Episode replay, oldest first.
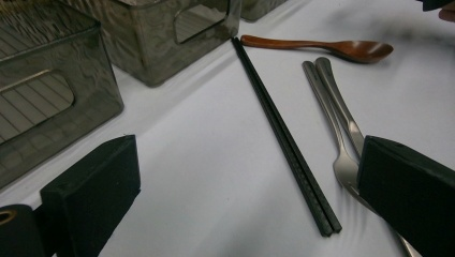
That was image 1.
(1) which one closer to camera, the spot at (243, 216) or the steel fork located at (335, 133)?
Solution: The spot at (243, 216)
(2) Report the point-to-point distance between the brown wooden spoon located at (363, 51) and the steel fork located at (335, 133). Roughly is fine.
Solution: 14 centimetres
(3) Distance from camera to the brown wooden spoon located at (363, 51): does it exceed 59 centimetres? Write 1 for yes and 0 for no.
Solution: 0
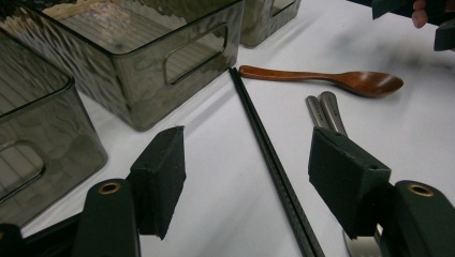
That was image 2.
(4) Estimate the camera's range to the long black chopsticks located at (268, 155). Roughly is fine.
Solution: 20 centimetres
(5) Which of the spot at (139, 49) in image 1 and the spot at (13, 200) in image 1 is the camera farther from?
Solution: The spot at (139, 49) in image 1
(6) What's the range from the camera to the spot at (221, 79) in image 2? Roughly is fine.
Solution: 26 centimetres
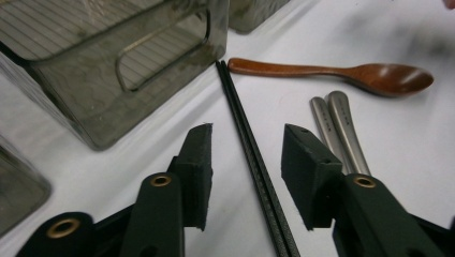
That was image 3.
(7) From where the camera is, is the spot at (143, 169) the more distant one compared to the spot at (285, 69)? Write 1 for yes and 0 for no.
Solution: 0
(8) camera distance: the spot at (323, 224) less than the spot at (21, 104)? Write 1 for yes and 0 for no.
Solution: 1
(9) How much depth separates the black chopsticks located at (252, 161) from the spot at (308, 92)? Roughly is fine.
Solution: 5 centimetres
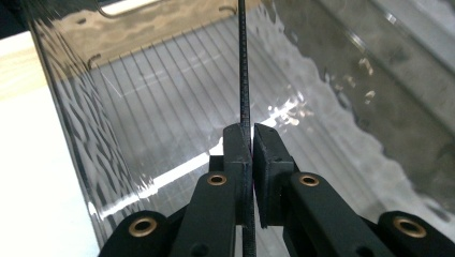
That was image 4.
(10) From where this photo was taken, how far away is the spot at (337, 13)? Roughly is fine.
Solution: 17 centimetres
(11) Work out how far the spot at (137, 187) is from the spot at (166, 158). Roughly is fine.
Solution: 3 centimetres
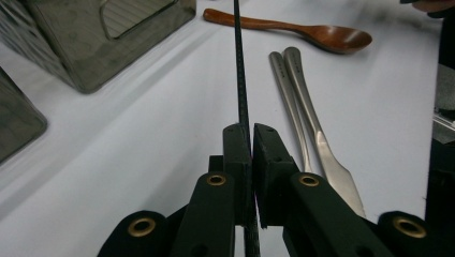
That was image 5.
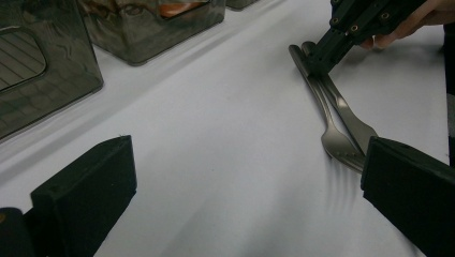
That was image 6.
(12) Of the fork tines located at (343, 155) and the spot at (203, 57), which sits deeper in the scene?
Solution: The spot at (203, 57)
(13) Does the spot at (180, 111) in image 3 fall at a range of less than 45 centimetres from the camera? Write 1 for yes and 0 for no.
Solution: 1
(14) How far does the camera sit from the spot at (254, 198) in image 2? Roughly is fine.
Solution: 17 centimetres
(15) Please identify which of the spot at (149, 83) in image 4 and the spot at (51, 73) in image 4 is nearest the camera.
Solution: The spot at (51, 73) in image 4
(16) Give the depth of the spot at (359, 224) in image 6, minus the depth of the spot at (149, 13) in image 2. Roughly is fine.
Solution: -19 centimetres
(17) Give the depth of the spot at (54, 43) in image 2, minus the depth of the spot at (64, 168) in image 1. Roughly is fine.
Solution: 3 centimetres
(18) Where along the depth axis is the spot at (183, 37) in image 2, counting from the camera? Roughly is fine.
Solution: 18 centimetres
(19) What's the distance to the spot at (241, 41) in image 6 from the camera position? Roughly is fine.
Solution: 27 centimetres
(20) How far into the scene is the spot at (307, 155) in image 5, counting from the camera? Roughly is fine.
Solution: 18 centimetres
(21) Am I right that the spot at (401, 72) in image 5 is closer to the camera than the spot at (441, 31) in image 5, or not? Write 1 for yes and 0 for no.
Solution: 1
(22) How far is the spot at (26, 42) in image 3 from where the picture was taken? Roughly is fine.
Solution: 22 centimetres
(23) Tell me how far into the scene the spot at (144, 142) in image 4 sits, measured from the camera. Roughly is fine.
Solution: 18 centimetres
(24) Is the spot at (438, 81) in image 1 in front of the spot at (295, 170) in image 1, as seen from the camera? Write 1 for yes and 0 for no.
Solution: 0
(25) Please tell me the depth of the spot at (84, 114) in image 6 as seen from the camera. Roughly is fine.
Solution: 17 centimetres
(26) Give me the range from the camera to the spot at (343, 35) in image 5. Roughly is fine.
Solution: 25 centimetres
